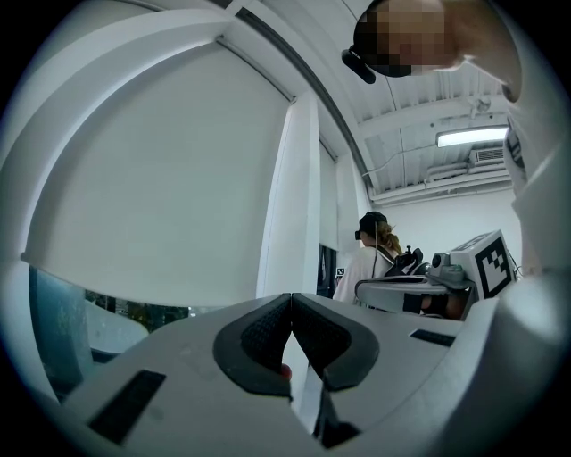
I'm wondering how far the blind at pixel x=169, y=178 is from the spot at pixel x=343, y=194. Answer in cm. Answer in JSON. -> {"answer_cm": 136.2}
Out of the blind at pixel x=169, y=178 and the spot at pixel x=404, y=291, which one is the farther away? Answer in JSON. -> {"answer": "blind at pixel x=169, y=178"}
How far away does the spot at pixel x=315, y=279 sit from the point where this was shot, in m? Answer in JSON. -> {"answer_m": 0.450}
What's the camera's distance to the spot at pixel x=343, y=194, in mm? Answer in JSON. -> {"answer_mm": 1297}
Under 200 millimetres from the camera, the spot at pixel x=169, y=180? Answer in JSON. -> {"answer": false}
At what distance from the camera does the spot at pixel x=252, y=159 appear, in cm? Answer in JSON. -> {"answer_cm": 56.2}
